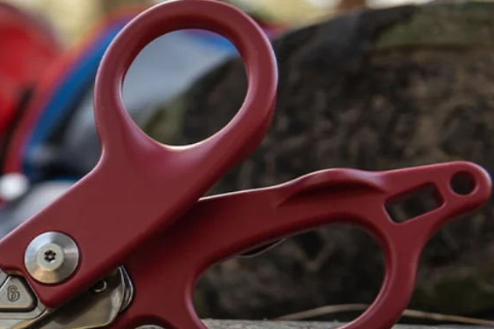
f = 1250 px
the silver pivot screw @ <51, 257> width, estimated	1.5 centimetres
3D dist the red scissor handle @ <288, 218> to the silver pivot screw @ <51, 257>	6.2 centimetres
